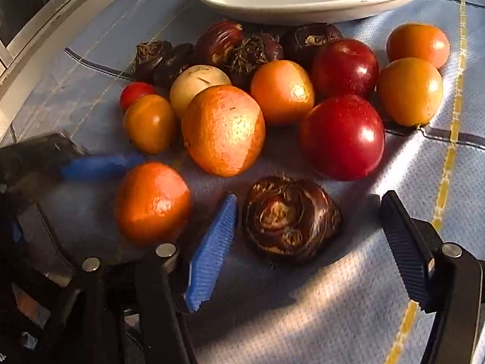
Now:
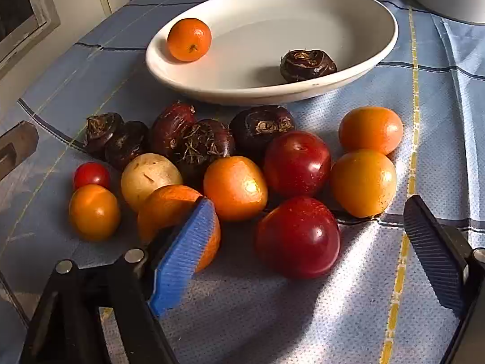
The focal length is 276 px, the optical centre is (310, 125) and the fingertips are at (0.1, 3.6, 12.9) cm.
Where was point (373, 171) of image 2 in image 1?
[420, 77]
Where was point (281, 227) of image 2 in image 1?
[327, 120]
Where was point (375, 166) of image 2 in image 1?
[421, 73]
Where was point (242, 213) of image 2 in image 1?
[289, 112]
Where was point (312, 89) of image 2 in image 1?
[360, 7]
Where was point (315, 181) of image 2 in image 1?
[362, 82]
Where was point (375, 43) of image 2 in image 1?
out of view
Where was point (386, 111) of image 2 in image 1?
[433, 29]
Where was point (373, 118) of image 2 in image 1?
[420, 32]
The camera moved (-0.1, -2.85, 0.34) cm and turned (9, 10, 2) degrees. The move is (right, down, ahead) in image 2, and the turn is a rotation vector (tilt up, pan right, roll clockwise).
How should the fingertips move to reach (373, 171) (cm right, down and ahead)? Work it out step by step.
Match in image 1: (420, 77)
Lens distortion: too large to triangulate
Estimated depth ≈ 13.6 cm
Right of the camera = (x − centre x) × depth / focal length = (373 − 310) × 13.6 / 276 = 3.1 cm
Down from the camera = (y − centre y) × depth / focal length = (171 − 125) × 13.6 / 276 = 2.3 cm
From the fingertips = (right, down, depth) − fingertips = (3.1, 2.3, 13.6) − (0.1, 3.6, 12.9) = (3.0, -1.3, 0.7) cm
Is that point where the fingertips would close? maybe
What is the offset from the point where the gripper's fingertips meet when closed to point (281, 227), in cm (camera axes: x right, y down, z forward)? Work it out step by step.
Match in image 1: (327, 120)
Lens distortion: too large to triangulate
Estimated depth ≈ 11.5 cm
Right of the camera ≈ -1.3 cm
Down from the camera ≈ 4.5 cm
From the fingertips = (right, down, depth) − fingertips = (-1.3, 4.5, 11.5) − (0.1, 3.6, 12.9) = (-1.4, 0.9, -1.4) cm
Is that point where the fingertips would close? yes
